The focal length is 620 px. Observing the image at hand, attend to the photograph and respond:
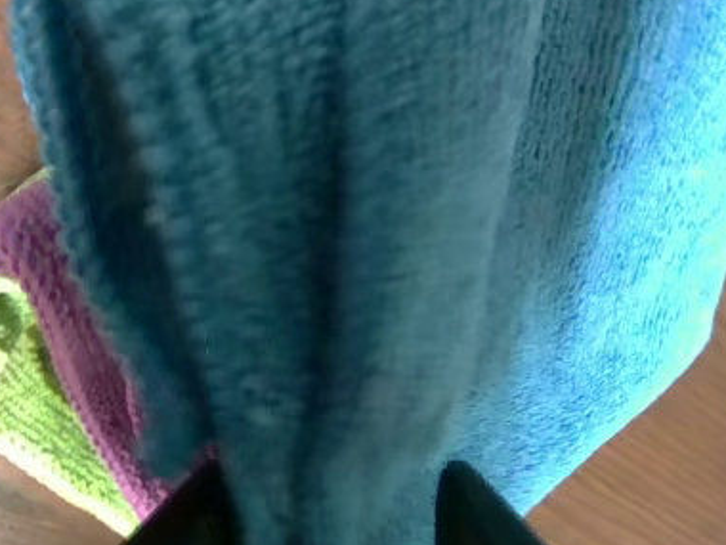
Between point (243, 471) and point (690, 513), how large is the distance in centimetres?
38.3

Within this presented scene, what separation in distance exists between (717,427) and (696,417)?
24 millimetres

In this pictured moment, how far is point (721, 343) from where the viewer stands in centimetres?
36.5

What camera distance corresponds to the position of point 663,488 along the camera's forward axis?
363 mm

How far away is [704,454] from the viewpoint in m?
0.38

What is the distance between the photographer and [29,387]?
12.7cm

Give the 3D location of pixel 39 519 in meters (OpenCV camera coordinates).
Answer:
(-0.105, 0.080, 0.195)

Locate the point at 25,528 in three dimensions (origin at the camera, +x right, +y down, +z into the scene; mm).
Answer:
(-109, 83, 194)

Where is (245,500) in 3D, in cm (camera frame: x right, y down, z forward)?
(-1.6, 3.1, 8.3)

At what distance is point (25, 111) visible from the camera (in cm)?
17.3

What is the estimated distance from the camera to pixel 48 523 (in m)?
0.20

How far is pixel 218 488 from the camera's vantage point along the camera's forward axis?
0.08m

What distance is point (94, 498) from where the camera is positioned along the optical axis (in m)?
0.13

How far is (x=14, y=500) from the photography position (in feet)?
0.62

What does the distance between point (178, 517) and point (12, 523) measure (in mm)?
158
